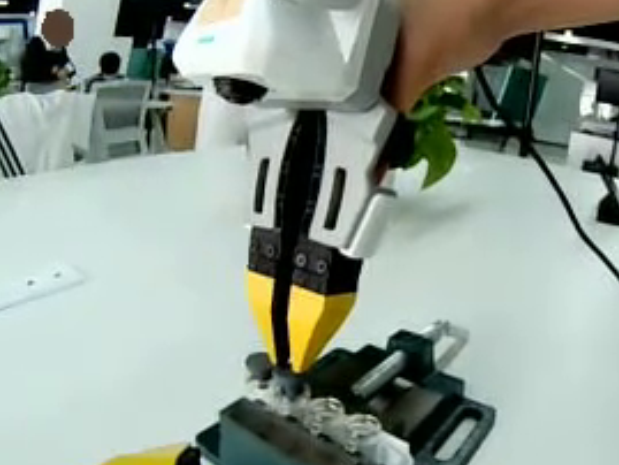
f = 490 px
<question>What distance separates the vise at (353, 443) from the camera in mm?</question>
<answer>220 mm</answer>
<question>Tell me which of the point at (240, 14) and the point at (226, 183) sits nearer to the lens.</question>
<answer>The point at (240, 14)</answer>
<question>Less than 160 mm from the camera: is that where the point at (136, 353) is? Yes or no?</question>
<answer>No</answer>
